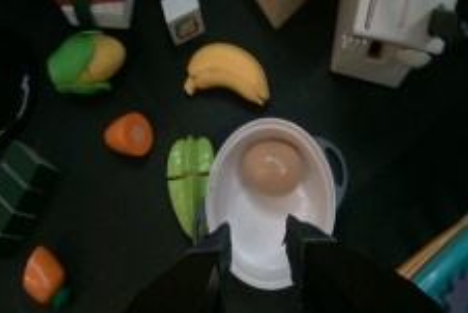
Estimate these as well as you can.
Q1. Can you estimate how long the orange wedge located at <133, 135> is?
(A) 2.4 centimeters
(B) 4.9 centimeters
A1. B

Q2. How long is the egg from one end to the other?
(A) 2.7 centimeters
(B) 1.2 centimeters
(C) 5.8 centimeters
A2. C

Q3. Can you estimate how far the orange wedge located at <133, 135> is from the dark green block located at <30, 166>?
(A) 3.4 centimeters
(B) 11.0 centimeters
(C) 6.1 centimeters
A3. B

